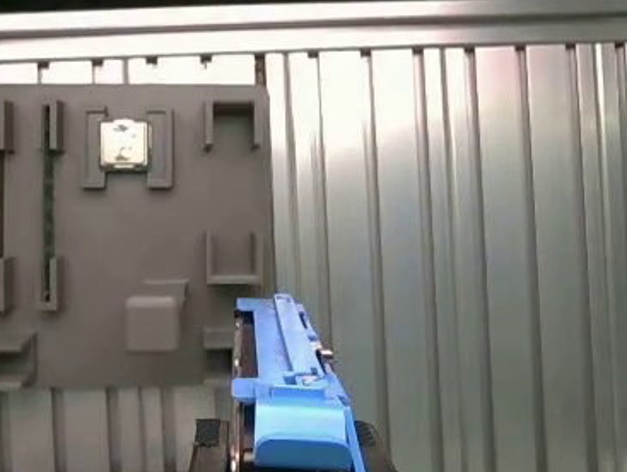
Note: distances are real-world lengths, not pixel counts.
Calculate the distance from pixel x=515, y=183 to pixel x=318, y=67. That's roughly 7 inches.
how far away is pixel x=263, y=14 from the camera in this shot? Somewhere near 19 inches.
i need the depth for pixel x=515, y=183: It's about 21 inches away.
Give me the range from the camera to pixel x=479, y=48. It's 20 inches away.
